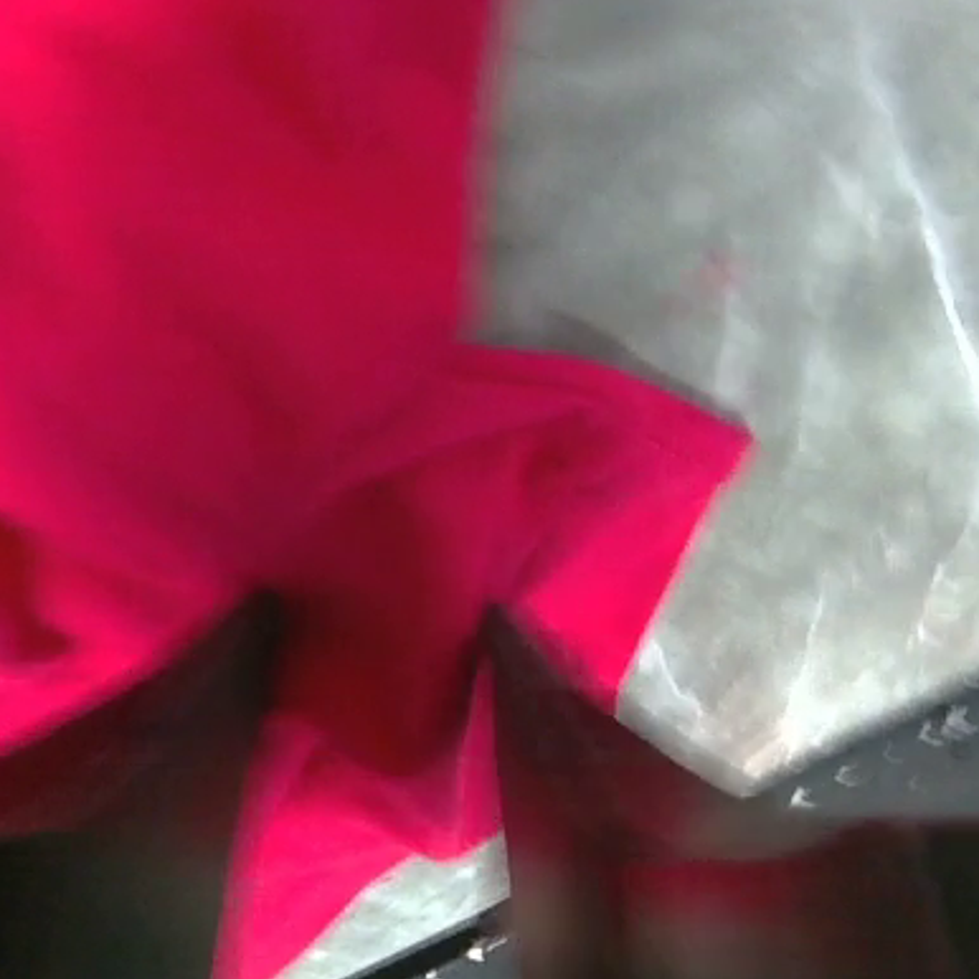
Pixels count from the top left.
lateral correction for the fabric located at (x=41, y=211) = Left
